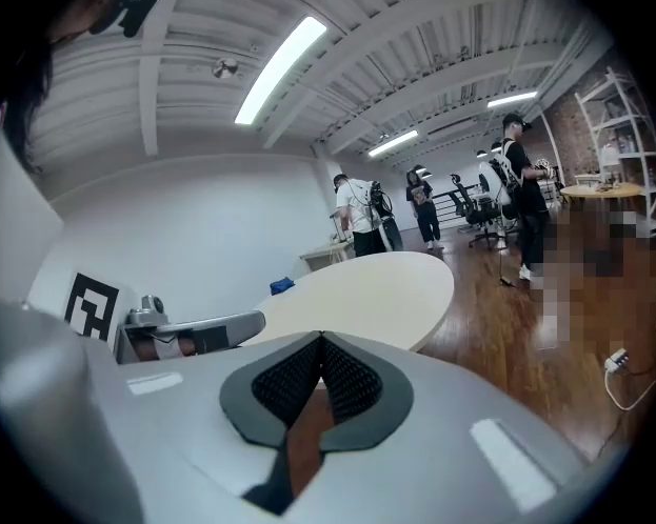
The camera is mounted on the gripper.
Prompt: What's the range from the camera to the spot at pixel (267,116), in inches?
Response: Approximately 67.4in

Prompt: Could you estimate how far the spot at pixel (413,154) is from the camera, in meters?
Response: Approximately 3.960m

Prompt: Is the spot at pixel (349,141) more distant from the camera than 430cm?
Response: No

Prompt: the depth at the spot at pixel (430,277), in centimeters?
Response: Approximately 53.0cm

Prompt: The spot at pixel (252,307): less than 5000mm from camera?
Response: Yes

